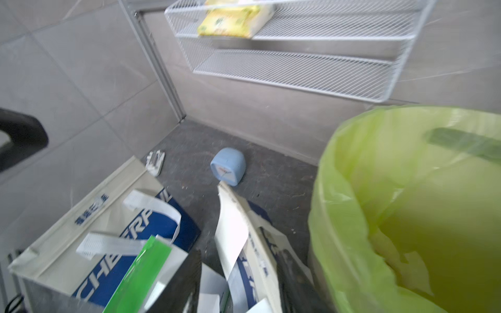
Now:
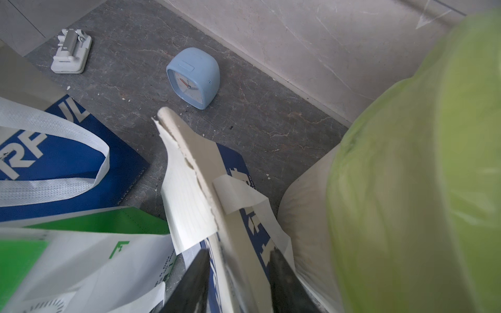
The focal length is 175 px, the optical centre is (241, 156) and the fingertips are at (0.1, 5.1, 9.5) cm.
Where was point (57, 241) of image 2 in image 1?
[173, 249]
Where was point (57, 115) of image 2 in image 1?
[158, 199]
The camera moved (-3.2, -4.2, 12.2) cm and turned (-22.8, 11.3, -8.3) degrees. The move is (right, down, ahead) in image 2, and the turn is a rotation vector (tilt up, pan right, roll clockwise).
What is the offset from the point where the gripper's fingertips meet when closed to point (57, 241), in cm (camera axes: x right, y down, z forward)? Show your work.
Same point in image 1: (173, 249)
Lens distortion: small
Corrected for the turn = (173, 249) rotated by (22.8, -11.3, 8.3) degrees = (132, 164)
Disparity in y = 164 - 241 = -77 px
Pixels from centre = 164 - 156 = 8 px
Depth = (focal length * move down - pixels from centre * move ahead) / disparity = (175 * (-4.2) - 8 * 12.2) / (-77) = (-735 - 97.6) / (-77) = -832.6 / (-77) = 10.8 cm
Right of the camera: about -11.4 cm
Down from the camera: about 4.9 cm
From the fingertips = (right, down, depth) - fingertips = (-11.4, 4.9, 10.8) - (0.1, 5.1, 9.5) = (-11.5, -0.2, 1.3) cm
Would the fingertips close on that exact spot? no
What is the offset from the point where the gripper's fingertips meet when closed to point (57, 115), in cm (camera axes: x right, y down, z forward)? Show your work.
Same point in image 1: (158, 199)
Lens distortion: small
Corrected for the turn = (158, 199) rotated by (22.8, -11.3, 8.3) degrees = (110, 112)
Disparity in x = 110 - 57 = 53 px
Pixels from centre = 110 - 241 = -131 px
Depth = (focal length * move right - pixels from centre * move ahead) / disparity = (175 * (-3.2) - (-131) * 12.2) / 53 = (-560 - (-1598.2)) / 53 = 1038.2 / 53 = 19.6 cm
Right of the camera: about -20.6 cm
Down from the camera: about -4.4 cm
From the fingertips = (right, down, depth) - fingertips = (-20.6, -4.4, 19.6) - (0.1, 5.1, 9.5) = (-20.7, -9.5, 10.1) cm
Would the fingertips close on that exact spot? no
